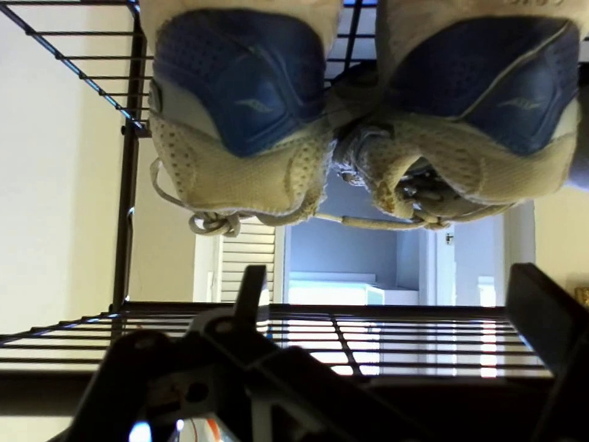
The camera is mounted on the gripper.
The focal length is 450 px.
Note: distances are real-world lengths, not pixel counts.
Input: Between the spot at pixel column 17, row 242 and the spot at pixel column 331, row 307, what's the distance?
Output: about 61.4 cm
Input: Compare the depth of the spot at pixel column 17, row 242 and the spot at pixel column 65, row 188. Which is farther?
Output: the spot at pixel column 65, row 188
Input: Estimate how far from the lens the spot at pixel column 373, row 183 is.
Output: about 22.3 cm
